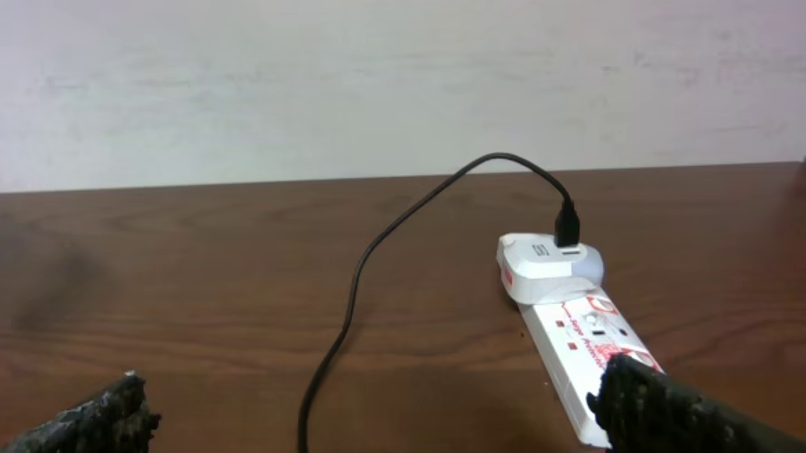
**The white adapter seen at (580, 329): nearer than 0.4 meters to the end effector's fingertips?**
yes

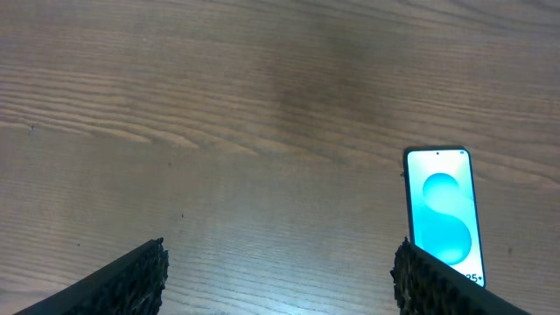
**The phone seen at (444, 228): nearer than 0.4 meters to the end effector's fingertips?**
yes

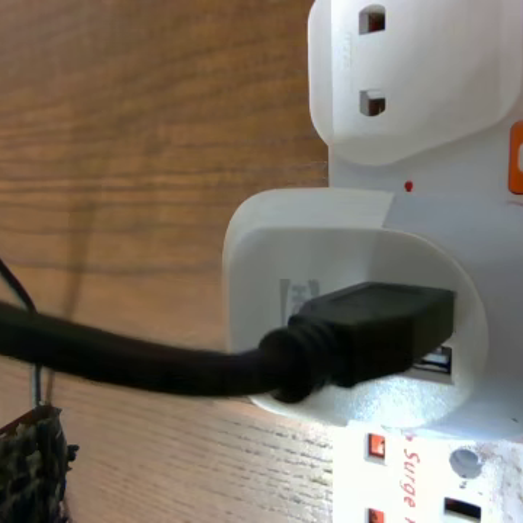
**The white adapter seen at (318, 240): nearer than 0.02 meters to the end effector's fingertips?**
no

